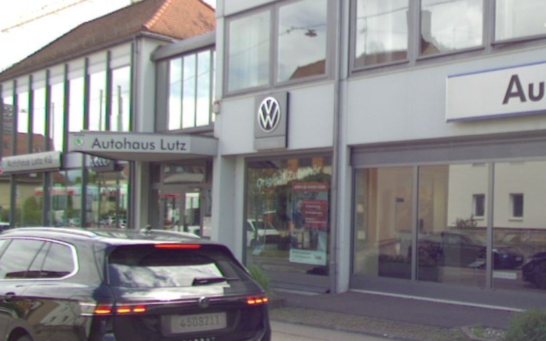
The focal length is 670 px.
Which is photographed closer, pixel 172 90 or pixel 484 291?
pixel 484 291

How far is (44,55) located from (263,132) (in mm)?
12117

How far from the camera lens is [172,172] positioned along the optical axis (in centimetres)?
1862

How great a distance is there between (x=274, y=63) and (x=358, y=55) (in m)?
2.59

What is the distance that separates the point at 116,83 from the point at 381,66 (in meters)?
15.0

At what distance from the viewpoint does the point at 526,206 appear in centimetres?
1756

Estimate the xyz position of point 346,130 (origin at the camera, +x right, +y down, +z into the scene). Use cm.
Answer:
(147, -77, 1328)

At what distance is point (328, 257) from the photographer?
13.3 meters

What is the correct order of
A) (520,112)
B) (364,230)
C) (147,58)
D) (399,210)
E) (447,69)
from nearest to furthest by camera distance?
(520,112)
(447,69)
(364,230)
(399,210)
(147,58)

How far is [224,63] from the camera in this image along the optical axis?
16784 mm

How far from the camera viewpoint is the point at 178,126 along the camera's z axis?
16.3 meters

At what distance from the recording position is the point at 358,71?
13.1 metres

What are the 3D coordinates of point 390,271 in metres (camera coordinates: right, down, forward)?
(2.22, 1.85, 12.37)

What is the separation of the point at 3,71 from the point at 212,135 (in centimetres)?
1400

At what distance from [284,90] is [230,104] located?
212 centimetres

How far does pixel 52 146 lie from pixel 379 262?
1409cm

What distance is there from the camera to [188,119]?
1834cm

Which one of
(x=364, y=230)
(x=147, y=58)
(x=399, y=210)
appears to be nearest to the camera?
(x=364, y=230)

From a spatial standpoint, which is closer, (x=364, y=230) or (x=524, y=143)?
(x=524, y=143)

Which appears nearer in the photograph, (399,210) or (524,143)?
(524,143)

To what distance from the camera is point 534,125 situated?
33.6 feet

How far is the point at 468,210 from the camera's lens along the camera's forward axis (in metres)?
15.9

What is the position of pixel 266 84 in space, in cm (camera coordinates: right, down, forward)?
(-7, -182, 1516)
